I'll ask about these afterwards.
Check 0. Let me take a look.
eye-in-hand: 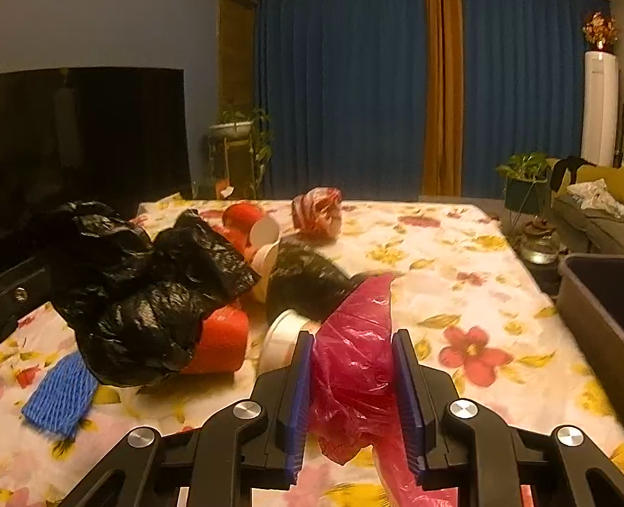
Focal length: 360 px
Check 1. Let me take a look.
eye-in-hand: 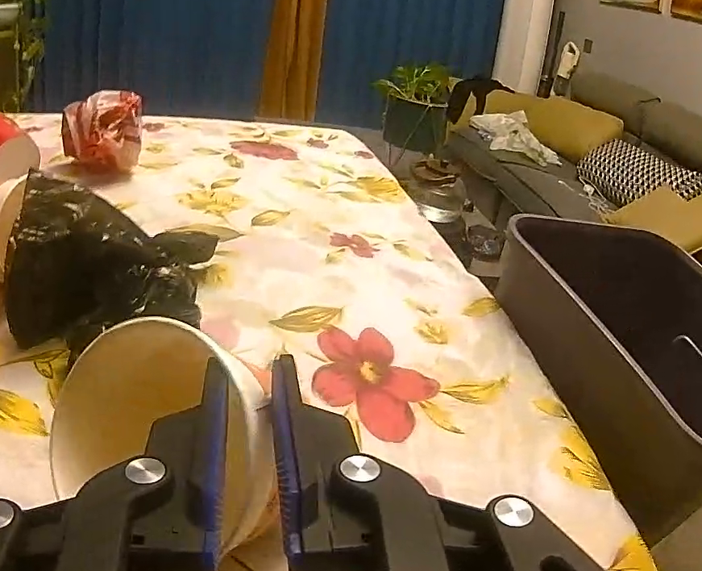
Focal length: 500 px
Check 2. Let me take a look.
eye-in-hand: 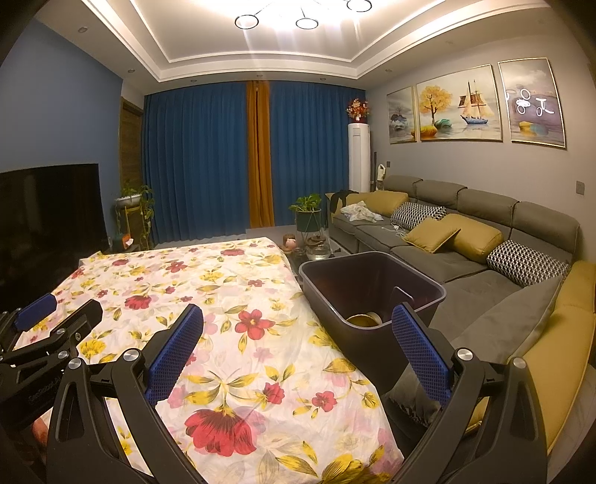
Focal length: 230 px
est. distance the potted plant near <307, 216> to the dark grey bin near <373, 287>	1081 millimetres.
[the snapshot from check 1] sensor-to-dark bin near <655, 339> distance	413 millimetres.
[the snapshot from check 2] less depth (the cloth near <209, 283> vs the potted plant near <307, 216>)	The cloth.
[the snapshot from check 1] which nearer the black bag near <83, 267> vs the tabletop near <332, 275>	The black bag.
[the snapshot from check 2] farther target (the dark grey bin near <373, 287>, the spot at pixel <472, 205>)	The spot at pixel <472, 205>.
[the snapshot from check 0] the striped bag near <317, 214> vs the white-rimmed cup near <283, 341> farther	The striped bag.
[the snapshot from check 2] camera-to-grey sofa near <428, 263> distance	1385 millimetres.
